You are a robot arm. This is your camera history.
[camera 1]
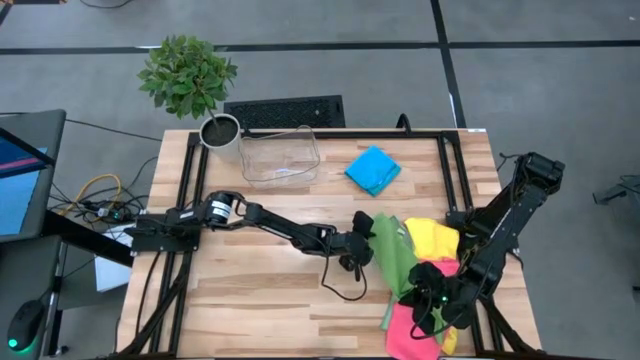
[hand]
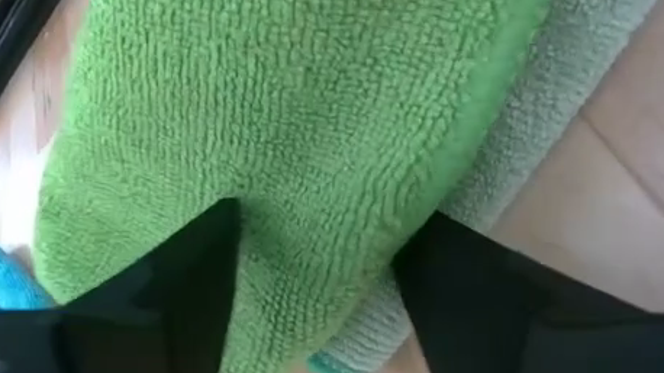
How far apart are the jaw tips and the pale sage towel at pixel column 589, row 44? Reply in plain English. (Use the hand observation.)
Distance is 7.0 cm.
